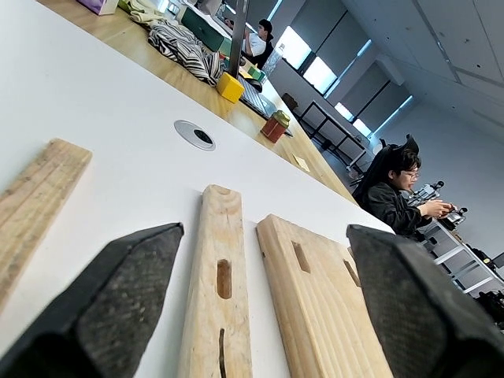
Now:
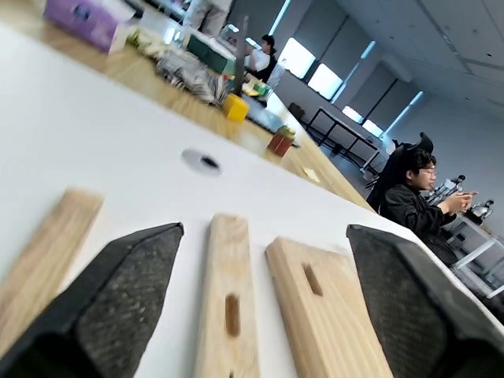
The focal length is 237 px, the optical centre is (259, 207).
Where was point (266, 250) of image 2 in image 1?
[257, 227]
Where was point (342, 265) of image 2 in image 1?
[329, 248]
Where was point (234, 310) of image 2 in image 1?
[225, 275]
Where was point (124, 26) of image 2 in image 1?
out of view
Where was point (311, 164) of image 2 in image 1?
[302, 154]
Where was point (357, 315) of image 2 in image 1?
[341, 292]
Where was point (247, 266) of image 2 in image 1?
[239, 237]
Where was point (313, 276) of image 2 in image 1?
[301, 254]
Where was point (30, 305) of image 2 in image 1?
[10, 251]
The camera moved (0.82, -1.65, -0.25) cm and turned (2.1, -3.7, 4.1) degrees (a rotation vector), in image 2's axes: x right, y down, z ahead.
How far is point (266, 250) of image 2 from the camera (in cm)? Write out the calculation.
In image 1: (257, 227)
Lens distortion: small
With the camera's turn undone = (257, 227) rotated by (-2.1, 3.7, -4.1) degrees = (274, 235)
Parallax in y = 235 - 250 = -15 px
Pixels from centre = 235 - 207 = 28 px
Depth = (focal length * move down - pixels from centre * move ahead) / parallax = (237 * (-1.65) - 28 * (-0.25)) / (-15) = (-391.05 - (-7)) / (-15) = -384.05 / (-15) = 25.6 cm
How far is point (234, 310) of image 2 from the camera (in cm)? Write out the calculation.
In image 1: (225, 275)
Lens distortion: small
With the camera's turn undone = (225, 275) rotated by (-2.1, 3.7, -4.1) degrees = (245, 286)
Parallax in y = 286 - 310 = -24 px
Pixels from centre = 286 - 207 = 79 px
Depth = (focal length * move down - pixels from centre * move ahead) / parallax = (237 * (-1.65) - 79 * (-0.25)) / (-24) = (-391.05 - (-19.75)) / (-24) = -371.3 / (-24) = 15.5 cm
